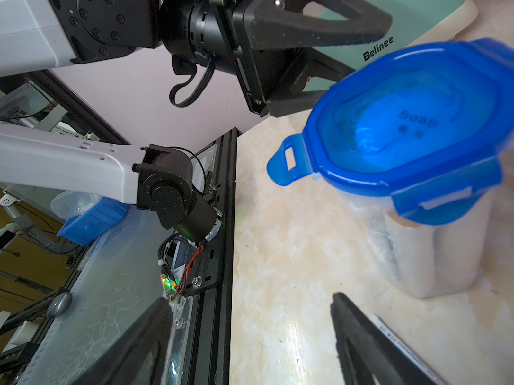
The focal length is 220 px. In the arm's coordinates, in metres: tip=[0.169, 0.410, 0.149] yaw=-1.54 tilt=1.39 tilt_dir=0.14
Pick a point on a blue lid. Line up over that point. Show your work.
Blue lid: at (407, 132)
Where the gripper would land: (342, 382)
Error right in the picture ~ 0.086 m
Error up in the picture ~ 0.045 m
Picture right, in the arm's axes = (cos(yaw), sin(yaw)) = (cos(-1.54), sin(-1.54)) = (0.031, -1.000)
Picture up, in the arm's axes = (-sin(yaw), cos(yaw)) = (1.000, 0.031)
Move = error right * picture right + error up * picture up = 0.086 * (0.031, -1.000) + 0.045 * (1.000, 0.031) = (0.048, -0.085) m
Target = tip + move = (0.169, 0.410) + (0.048, -0.085) = (0.217, 0.325) m
Distance to move = sqrt(0.048**2 + (-0.085)**2) = 0.098 m
Lined up before moving (within 0.02 m)? 0.098 >= 0.02, so no
